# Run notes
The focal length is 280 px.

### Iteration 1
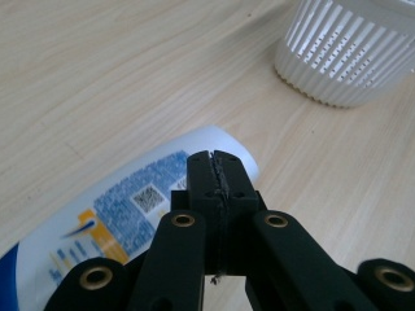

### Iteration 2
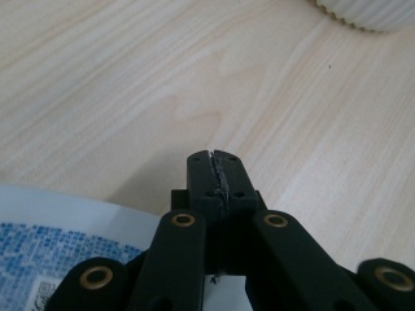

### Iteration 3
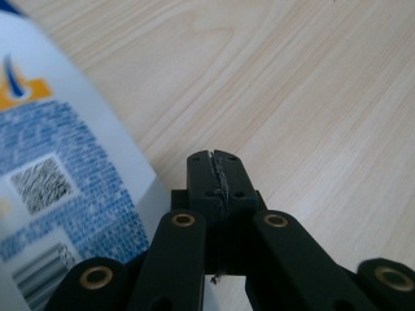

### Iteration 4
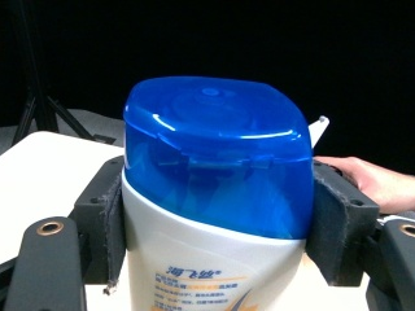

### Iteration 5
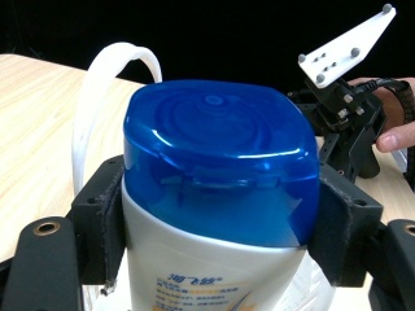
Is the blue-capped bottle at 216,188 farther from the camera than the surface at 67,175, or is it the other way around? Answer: The surface at 67,175
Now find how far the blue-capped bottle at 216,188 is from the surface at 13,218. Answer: 22.0 centimeters
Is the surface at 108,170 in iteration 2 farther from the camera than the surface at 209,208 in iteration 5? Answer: Yep
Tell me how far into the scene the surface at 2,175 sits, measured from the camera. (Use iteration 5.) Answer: 23.9 centimeters
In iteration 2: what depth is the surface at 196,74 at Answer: 14.4 centimeters
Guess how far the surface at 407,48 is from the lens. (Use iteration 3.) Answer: 19.0 centimeters
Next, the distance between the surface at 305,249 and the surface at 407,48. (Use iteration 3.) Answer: 18.9 centimeters
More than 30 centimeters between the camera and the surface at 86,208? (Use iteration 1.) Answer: Nope
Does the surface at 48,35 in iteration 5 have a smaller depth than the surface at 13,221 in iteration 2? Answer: Nope
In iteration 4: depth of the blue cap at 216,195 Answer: 6.8 centimeters
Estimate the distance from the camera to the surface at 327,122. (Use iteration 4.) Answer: 33.8 centimeters
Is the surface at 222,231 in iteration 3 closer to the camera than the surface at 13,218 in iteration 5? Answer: Yep
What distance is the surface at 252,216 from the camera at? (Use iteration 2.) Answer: 7.6 centimeters
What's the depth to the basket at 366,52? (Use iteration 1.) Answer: 22.3 centimeters
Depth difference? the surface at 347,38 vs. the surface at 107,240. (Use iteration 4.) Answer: 72.6 centimeters
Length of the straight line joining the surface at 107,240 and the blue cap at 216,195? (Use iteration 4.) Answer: 3.1 centimeters
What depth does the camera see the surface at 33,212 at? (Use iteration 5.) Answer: 22.0 centimeters
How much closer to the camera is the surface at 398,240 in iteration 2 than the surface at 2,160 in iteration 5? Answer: 10.4 centimeters
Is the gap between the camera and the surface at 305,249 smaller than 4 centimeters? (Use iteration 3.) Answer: Nope
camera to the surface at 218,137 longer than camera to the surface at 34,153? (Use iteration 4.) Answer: Nope
